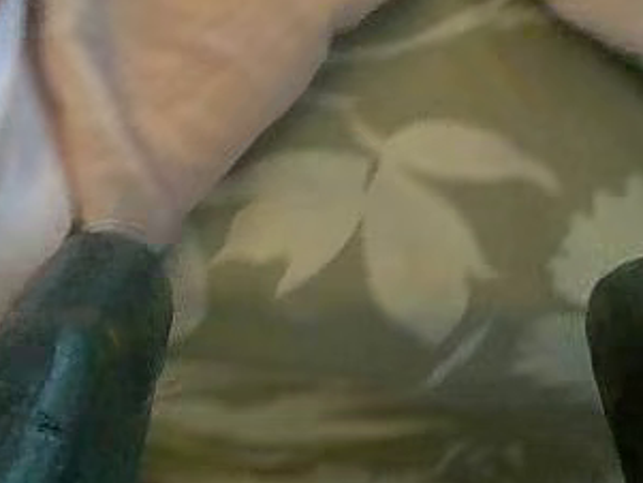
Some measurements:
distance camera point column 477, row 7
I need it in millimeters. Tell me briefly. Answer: It's roughly 190 millimetres from the lens.
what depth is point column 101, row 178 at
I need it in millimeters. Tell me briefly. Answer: It's roughly 174 millimetres from the lens.
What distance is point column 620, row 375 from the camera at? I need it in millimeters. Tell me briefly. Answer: I'd say 92 millimetres.
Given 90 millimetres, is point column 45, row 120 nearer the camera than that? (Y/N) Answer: N
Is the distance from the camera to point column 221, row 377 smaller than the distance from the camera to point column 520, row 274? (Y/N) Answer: N
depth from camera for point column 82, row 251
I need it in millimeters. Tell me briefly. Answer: Roughly 93 millimetres.
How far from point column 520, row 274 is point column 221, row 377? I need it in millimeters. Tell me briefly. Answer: Around 96 millimetres, point to point.
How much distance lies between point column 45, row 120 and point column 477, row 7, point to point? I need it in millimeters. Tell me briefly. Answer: About 95 millimetres apart.
